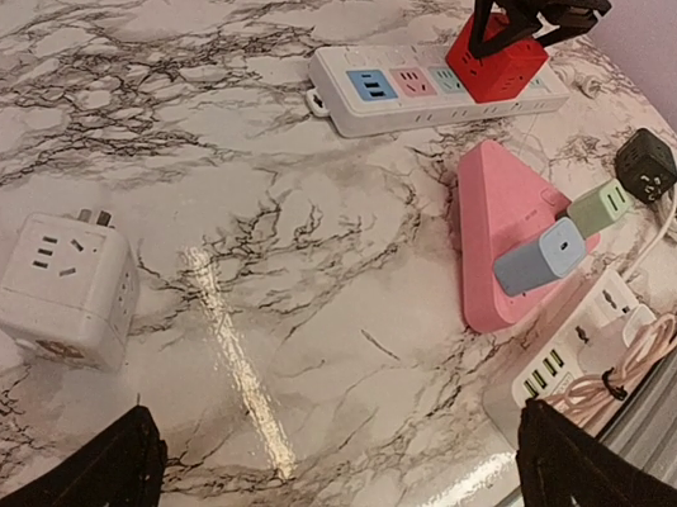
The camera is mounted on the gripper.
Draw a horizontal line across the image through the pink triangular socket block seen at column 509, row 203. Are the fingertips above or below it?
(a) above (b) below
b
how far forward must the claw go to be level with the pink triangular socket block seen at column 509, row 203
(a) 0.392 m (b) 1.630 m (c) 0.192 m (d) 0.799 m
c
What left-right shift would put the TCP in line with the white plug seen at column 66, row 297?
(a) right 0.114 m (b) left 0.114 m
b
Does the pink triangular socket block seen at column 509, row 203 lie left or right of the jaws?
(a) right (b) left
a
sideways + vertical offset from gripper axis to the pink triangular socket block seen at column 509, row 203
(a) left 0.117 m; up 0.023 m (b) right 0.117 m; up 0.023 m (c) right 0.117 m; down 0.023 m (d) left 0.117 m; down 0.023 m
c
